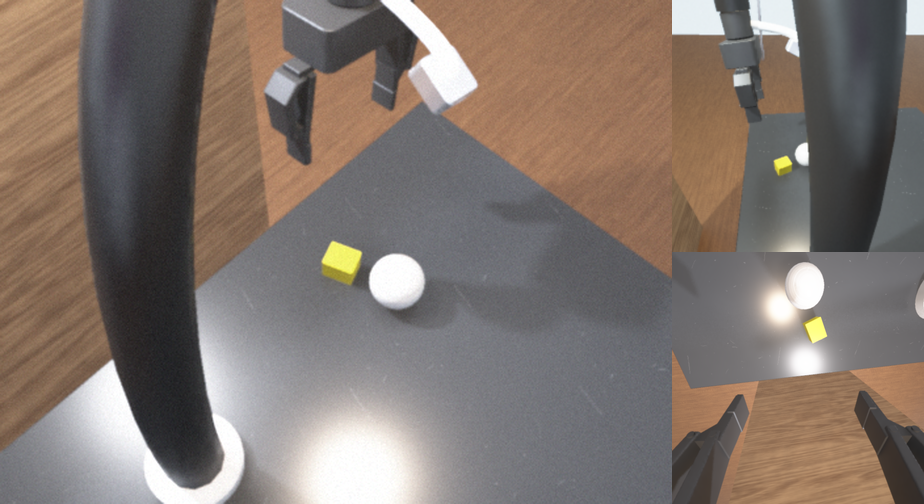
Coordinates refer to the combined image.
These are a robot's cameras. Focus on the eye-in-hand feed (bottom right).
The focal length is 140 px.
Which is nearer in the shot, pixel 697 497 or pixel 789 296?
pixel 697 497

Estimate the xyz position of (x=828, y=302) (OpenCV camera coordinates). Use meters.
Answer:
(0.054, -0.133, 0.237)

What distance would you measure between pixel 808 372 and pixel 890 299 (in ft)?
0.674

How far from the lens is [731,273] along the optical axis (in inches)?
7.91

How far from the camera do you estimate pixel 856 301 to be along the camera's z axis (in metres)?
0.243

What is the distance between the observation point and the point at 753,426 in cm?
64.5

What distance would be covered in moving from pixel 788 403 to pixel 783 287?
0.642 metres

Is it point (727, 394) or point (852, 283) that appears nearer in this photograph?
point (852, 283)

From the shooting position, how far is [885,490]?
0.392m

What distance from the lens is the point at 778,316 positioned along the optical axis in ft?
0.772

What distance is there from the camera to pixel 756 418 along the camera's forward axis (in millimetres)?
693

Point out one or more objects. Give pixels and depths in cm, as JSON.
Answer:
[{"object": "block", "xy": [814, 329], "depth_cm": 22.7}, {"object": "ball", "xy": [804, 285], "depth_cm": 17.3}]

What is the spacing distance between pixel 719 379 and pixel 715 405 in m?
1.065

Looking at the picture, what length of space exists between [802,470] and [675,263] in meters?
0.569

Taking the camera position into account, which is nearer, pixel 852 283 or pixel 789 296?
pixel 789 296

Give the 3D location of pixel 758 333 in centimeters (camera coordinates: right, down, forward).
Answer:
(-7.2, -8.0, 24.2)

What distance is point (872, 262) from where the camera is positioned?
0.221 meters

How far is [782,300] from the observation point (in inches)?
8.89
